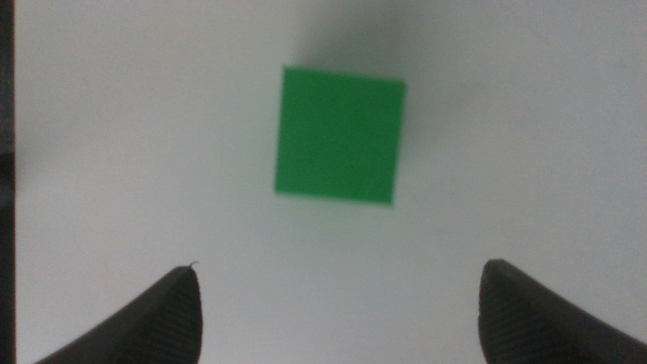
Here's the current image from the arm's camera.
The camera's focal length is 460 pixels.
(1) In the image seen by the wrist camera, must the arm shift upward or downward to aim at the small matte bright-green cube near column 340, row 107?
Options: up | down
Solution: up
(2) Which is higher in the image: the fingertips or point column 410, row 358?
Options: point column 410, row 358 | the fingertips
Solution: the fingertips
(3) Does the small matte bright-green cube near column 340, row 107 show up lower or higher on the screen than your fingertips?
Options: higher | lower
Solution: higher
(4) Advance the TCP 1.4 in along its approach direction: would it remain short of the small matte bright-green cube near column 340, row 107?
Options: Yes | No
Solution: Yes
